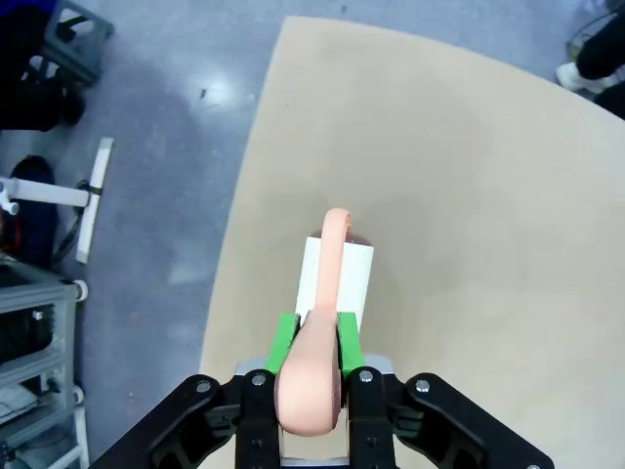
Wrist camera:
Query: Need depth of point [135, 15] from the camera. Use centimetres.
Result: 122.3 centimetres
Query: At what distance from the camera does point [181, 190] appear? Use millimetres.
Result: 1177 millimetres
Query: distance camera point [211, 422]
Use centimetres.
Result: 10.4 centimetres
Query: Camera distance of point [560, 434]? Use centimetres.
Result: 23.4 centimetres
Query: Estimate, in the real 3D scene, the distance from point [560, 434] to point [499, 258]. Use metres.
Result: 0.187 metres
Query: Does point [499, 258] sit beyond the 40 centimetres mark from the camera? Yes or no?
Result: No
